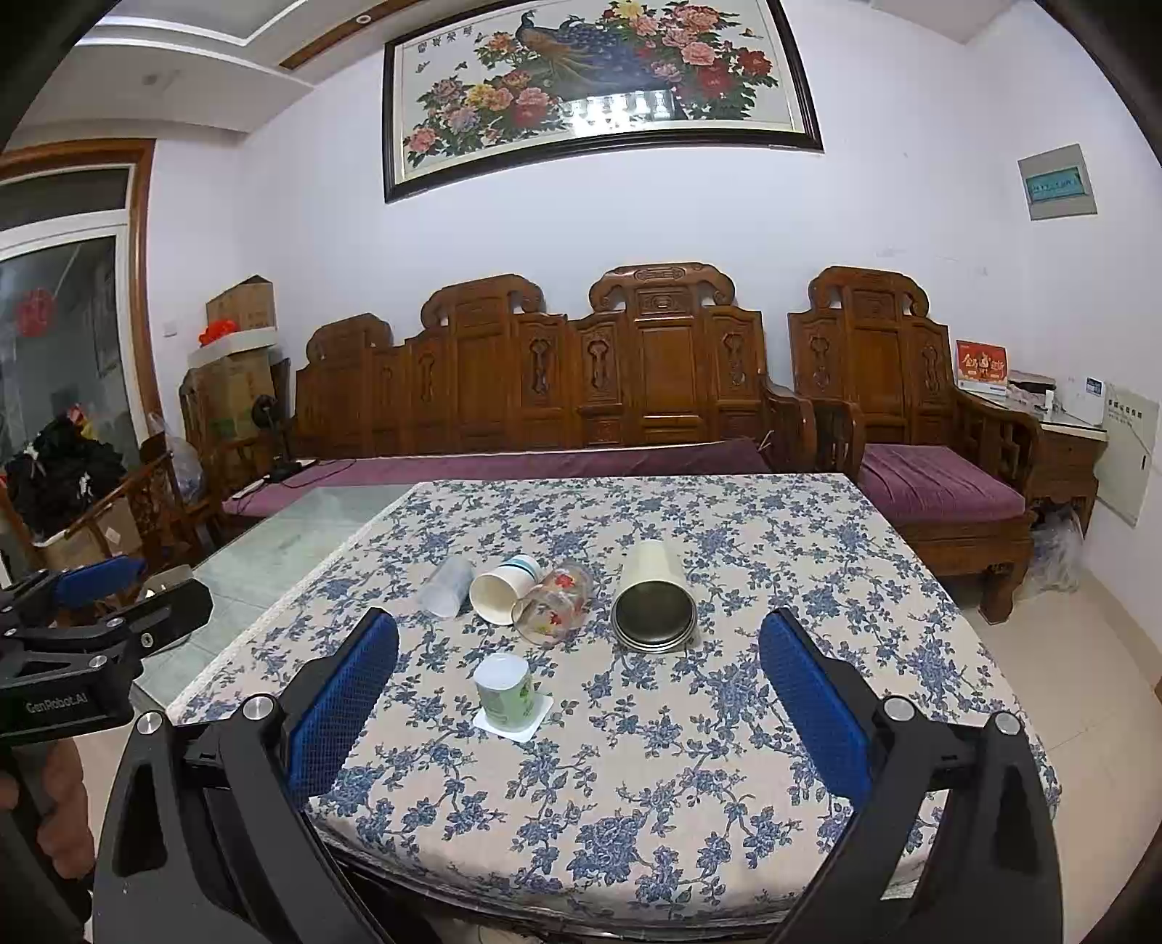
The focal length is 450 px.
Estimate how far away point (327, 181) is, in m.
1.552
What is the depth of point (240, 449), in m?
1.591
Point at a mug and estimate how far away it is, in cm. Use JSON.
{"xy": [494, 591], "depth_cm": 52.1}
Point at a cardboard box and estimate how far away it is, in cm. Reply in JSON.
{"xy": [248, 303], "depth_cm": 167.5}
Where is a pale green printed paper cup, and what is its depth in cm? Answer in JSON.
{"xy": [502, 680], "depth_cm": 36.0}
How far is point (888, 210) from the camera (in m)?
1.155
